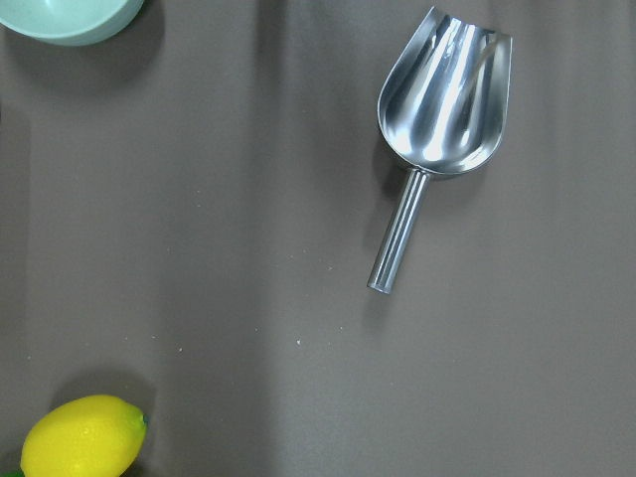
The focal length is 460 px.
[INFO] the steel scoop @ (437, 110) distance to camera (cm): 36.4
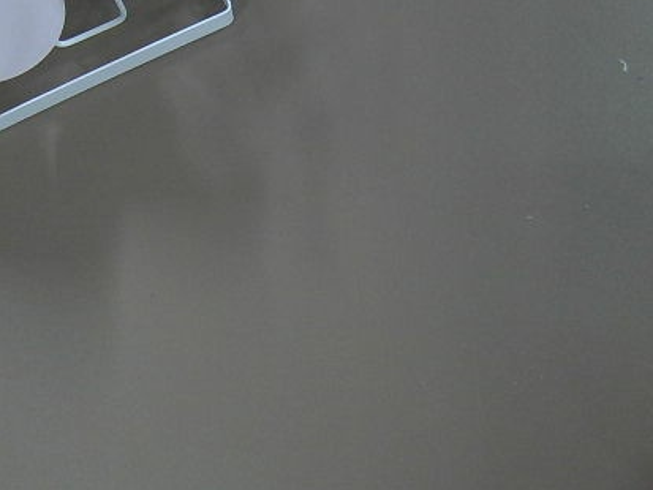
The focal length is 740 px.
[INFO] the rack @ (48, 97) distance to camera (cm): 41.5
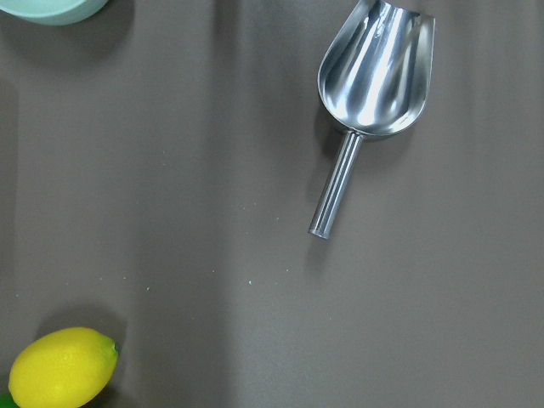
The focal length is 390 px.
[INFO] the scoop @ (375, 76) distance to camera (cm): 36.2
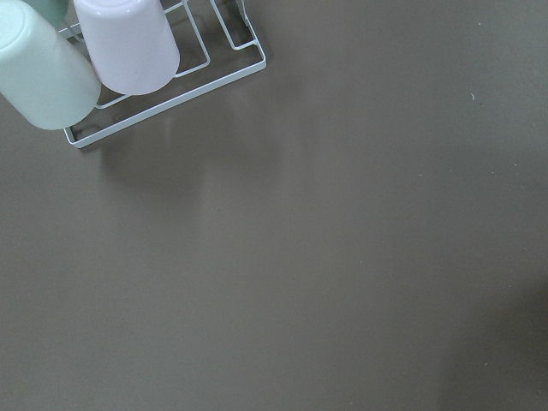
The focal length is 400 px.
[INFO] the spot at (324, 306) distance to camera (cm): 39.7
